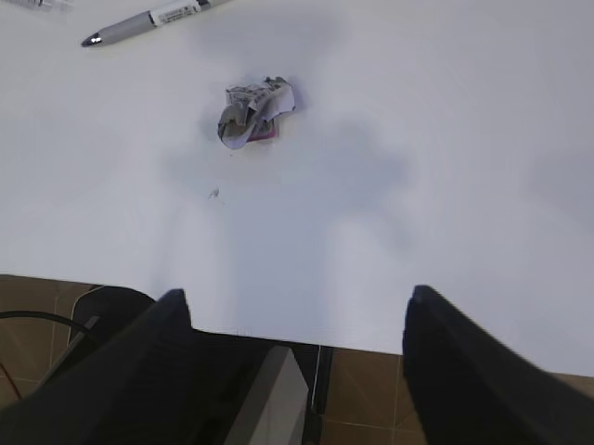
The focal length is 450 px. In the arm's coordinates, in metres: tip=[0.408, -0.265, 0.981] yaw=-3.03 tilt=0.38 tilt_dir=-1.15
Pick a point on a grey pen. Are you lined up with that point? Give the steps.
Grey pen: pixel (149, 20)
Going straight down, the gripper lands at: (323, 222)
Error right in the image: about -0.121 m
Error up in the image: about 0.141 m
Image right, in the arm's axes = (cos(yaw), sin(yaw)) = (cos(-3.03), sin(-3.03)) = (-0.994, -0.111)
Image up, in the arm's axes = (-sin(yaw), cos(yaw)) = (0.111, -0.994)
Move = error right * image right + error up * image up = -0.121 * (-0.994, -0.111) + 0.141 * (0.111, -0.994) = (0.136, -0.127) m
Target = tip + move = (0.408, -0.265) + (0.136, -0.127) = (0.544, -0.392) m
Distance to move = sqrt(0.136^2 + (-0.127)^2) = 0.186 m
Lined up (within 0.02 m)? 0.186 >= 0.02, so no
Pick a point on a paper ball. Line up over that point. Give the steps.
Paper ball: pixel (252, 111)
Going straight down, the gripper lands at: (323, 222)
Error right in the image: about -0.044 m
Error up in the image: about 0.074 m
Image right, in the arm's axes = (cos(yaw), sin(yaw)) = (cos(-3.03), sin(-3.03)) = (-0.994, -0.111)
Image up, in the arm's axes = (-sin(yaw), cos(yaw)) = (0.111, -0.994)
Move = error right * image right + error up * image up = -0.044 * (-0.994, -0.111) + 0.074 * (0.111, -0.994) = (0.052, -0.069) m
Target = tip + move = (0.408, -0.265) + (0.052, -0.069) = (0.460, -0.334) m
Distance to move = sqrt(0.052^2 + (-0.069)^2) = 0.086 m
Lined up before the move (within 0.02 m)? 0.086 >= 0.02, so no
